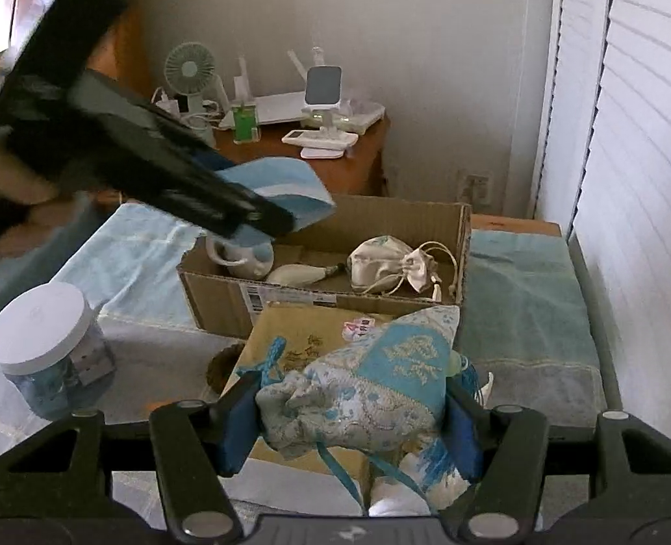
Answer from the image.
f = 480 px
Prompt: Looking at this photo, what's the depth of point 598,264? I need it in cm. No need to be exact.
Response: 43 cm

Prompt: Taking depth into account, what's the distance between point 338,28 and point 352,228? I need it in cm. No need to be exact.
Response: 66 cm

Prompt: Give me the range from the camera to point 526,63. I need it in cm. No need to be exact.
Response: 87 cm

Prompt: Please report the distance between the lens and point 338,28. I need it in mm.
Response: 932 mm

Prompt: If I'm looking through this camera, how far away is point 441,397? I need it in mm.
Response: 118 mm

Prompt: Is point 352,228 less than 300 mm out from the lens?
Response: no

